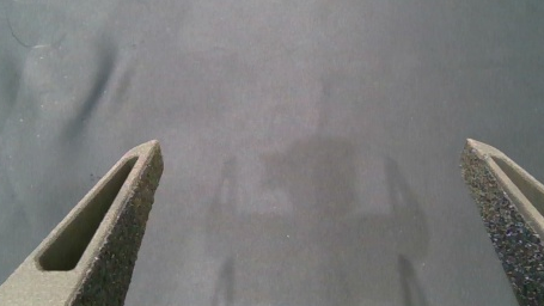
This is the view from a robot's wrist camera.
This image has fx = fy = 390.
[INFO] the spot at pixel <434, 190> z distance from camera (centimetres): 22.9
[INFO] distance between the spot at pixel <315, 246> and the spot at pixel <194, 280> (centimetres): 7.1
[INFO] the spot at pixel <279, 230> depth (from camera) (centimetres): 22.6
